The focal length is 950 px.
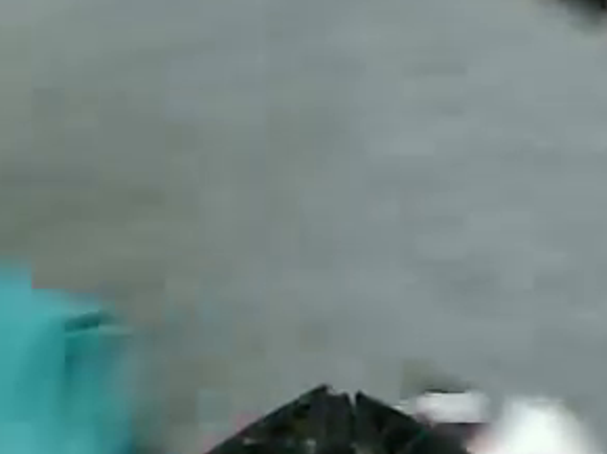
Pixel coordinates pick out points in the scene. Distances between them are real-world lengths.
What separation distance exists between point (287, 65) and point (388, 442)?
0.236m

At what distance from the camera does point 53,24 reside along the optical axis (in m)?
0.324

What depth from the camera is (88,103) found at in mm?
317

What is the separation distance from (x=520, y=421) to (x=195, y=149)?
0.466ft

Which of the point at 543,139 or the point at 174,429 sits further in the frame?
the point at 543,139

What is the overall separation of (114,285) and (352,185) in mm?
87

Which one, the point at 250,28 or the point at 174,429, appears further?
the point at 250,28

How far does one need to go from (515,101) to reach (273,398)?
14.9 centimetres

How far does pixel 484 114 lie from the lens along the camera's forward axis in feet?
1.164

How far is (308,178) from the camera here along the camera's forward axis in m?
0.329

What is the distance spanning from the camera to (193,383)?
297mm

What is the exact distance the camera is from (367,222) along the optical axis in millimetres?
329

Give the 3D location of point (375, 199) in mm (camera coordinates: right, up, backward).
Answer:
(25, 10, -333)

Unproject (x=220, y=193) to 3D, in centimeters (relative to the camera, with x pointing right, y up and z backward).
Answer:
(-2.7, 1.1, -31.9)

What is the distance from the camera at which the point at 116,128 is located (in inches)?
12.48

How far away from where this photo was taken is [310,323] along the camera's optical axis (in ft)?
1.025

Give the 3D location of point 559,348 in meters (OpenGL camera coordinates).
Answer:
(0.092, -0.044, -0.333)

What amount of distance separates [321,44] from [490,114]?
0.068m

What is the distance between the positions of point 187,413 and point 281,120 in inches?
4.15

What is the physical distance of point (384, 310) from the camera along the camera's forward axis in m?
0.320
